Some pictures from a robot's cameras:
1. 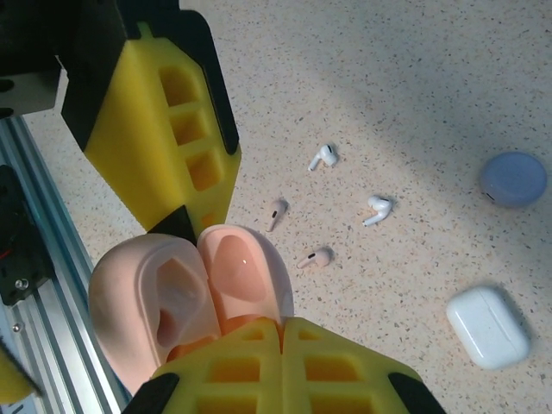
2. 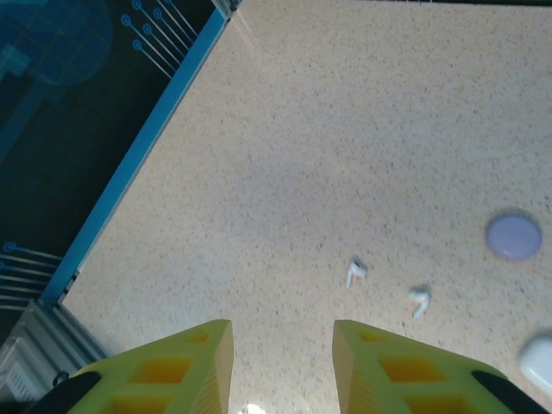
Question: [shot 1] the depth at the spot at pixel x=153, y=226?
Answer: In camera coordinates, the spot at pixel x=153, y=226 has a depth of 100 mm.

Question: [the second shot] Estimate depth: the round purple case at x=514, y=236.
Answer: From where the picture was taken, the round purple case at x=514, y=236 is about 346 mm away.

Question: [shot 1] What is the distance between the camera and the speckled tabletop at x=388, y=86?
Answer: The speckled tabletop at x=388, y=86 is at a depth of 364 mm.

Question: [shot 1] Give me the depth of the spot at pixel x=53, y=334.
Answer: As far as I can tell, the spot at pixel x=53, y=334 is 384 mm from the camera.

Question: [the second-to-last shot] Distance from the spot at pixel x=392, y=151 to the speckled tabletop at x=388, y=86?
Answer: The distance separating the speckled tabletop at x=388, y=86 and the spot at pixel x=392, y=151 is roughly 77 mm.

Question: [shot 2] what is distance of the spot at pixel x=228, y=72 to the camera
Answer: The camera sees the spot at pixel x=228, y=72 at a depth of 635 mm.

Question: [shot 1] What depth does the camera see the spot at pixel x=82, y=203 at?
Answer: The estimated depth of the spot at pixel x=82, y=203 from the camera is 430 mm.

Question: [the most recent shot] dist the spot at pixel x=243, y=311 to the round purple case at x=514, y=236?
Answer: distance from the spot at pixel x=243, y=311 to the round purple case at x=514, y=236 is roughly 331 mm

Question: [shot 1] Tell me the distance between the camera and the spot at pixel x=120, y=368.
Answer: Seen from the camera, the spot at pixel x=120, y=368 lies at a depth of 83 mm.

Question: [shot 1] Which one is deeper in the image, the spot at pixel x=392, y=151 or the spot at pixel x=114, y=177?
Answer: Out of the spot at pixel x=114, y=177 and the spot at pixel x=392, y=151, the one further from the camera is the spot at pixel x=392, y=151.

